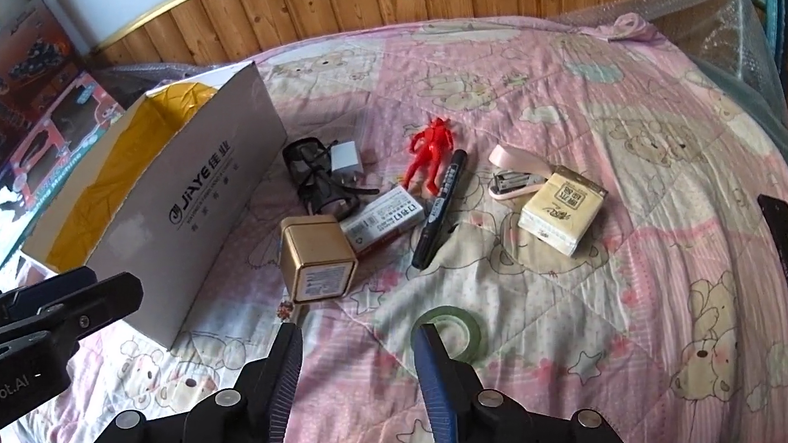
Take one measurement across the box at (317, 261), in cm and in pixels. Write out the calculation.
Physical span ≈ 6.6 cm
Edges: (311, 216), (323, 299)
Span in the image = √((323 − 311)² + (299 − 216)²) = 84 px
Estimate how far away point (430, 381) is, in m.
0.094
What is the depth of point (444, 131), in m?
0.348
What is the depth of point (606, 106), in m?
0.334
